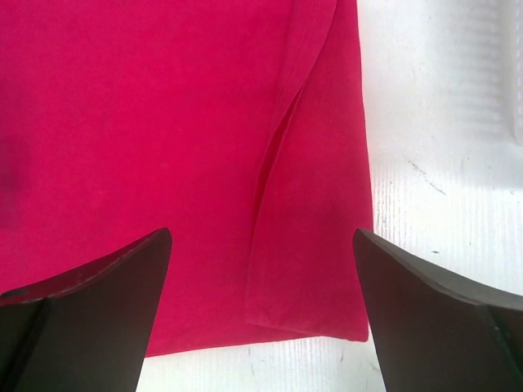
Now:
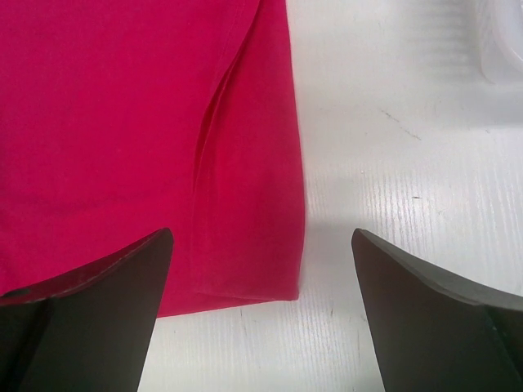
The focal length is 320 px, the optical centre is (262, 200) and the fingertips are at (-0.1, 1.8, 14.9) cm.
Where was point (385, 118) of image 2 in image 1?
[411, 169]
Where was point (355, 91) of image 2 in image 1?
[383, 138]
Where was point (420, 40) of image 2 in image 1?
[453, 93]
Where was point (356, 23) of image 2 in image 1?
[391, 66]
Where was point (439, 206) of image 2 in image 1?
[457, 262]
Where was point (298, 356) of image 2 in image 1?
out of view
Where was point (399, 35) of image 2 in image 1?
[432, 85]
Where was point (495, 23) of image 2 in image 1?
out of view
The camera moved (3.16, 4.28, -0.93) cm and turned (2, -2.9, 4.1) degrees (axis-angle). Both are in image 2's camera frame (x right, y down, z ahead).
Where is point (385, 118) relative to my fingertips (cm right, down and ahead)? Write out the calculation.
Same point in image 1: (411, 169)
Lens distortion: small
Without the rotation = (411, 169) rotated by (-2, 2.9, -4.1) degrees = (428, 168)
Parallax in y = 168 - 118 = 50 px
Pixels from centre = 168 - 200 = -32 px
Depth = (focal length * move down - pixels from centre * move ahead) / parallax = (320 * 4.28 - (-32) * (-0.93)) / 50 = (1369.6 - 29.76) / 50 = 1339.84 / 50 = 26.8 cm
Right of the camera = (x - centre x) * depth / focal length = (385 - 262) * 26.8 / 320 = 10.3 cm
Down from the camera = (y - centre y) * depth / focal length = (118 - 200) * 26.8 / 320 = -6.9 cm
Offset = (right, down, depth) - fingertips = (10.3, -6.9, 26.8) - (-0.1, 1.8, 14.9) = (10.4, -8.7, 11.9) cm
Between the fingers? no
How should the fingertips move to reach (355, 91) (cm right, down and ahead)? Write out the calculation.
Same point in image 1: (383, 138)
Lens distortion: small
Without the rotation = (383, 138) rotated by (-2, 2.9, -4.1) degrees = (397, 139)
Parallax in y = 139 - 91 = 48 px
Pixels from centre = 139 - 200 = -61 px
Depth = (focal length * move down - pixels from centre * move ahead) / parallax = (320 * 4.28 - (-61) * (-0.93)) / 48 = (1369.6 - 56.73) / 48 = 1312.87 / 48 = 27.4 cm
Right of the camera = (x - centre x) * depth / focal length = (355 - 262) * 27.4 / 320 = 8.0 cm
Down from the camera = (y - centre y) * depth / focal length = (91 - 200) * 27.4 / 320 = -9.3 cm
Offset = (right, down, depth) - fingertips = (8.0, -9.3, 27.4) - (-0.1, 1.8, 14.9) = (8.1, -11.1, 12.5) cm
Between the fingers? no
